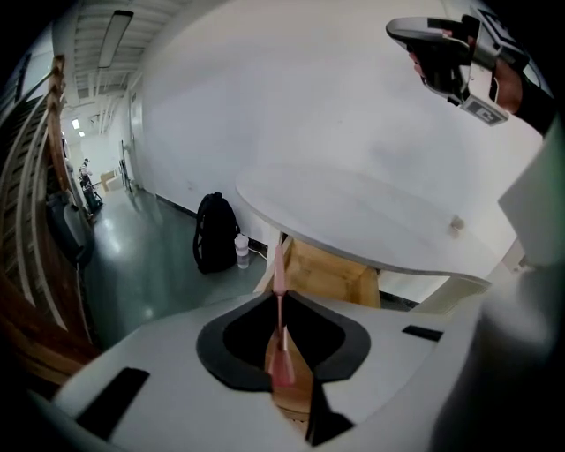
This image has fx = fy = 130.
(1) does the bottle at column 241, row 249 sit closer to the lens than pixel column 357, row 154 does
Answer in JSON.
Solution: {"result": false}
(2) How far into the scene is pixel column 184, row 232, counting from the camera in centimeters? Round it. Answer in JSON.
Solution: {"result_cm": 124}
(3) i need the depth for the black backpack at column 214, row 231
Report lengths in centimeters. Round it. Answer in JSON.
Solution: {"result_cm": 92}
